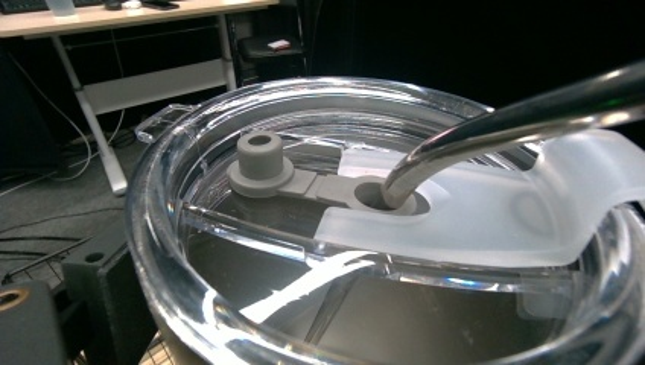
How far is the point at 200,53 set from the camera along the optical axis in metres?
1.88

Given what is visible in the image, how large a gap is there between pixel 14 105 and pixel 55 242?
0.59 metres

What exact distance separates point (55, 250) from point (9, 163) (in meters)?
0.59

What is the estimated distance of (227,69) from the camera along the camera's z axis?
6.408 feet

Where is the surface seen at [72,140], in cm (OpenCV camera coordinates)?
(-133.2, -22.5, 174.1)

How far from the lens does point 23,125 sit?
139.0 cm

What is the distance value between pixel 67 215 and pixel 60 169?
10.08 inches

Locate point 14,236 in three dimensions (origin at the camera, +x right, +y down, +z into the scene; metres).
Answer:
(-1.236, 0.215, 1.314)

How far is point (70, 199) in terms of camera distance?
1494 millimetres

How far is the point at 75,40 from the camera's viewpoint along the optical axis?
4.910 ft

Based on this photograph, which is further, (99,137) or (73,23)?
(99,137)

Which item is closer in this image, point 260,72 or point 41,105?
point 41,105

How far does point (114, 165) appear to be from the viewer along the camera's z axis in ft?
5.43

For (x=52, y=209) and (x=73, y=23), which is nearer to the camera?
(x=73, y=23)

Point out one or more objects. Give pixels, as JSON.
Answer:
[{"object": "bent metal straw", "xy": [524, 114]}]

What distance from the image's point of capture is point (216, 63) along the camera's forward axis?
6.358ft

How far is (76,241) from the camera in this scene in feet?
4.26

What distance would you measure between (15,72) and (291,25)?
149.0cm
